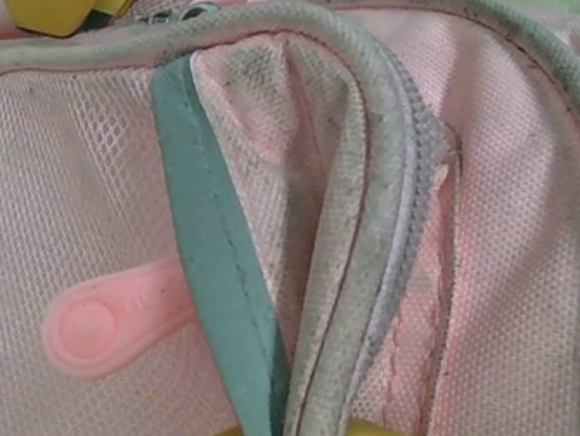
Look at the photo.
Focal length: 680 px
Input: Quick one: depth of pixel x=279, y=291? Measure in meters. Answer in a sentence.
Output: The camera sees pixel x=279, y=291 at a depth of 0.09 m.
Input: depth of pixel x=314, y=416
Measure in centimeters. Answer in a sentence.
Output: The z-distance from the camera to pixel x=314, y=416 is 8 cm.
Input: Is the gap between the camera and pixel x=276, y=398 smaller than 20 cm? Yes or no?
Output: yes
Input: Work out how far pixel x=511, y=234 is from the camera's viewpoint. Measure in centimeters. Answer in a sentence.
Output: Pixel x=511, y=234 appears at a camera distance of 10 cm.
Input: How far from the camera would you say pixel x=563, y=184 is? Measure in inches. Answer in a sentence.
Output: In this image, the depth of pixel x=563, y=184 is roughly 4 in.
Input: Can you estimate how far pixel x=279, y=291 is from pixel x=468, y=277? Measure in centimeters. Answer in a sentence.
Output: The estimated distance from pixel x=279, y=291 to pixel x=468, y=277 is 3 cm.
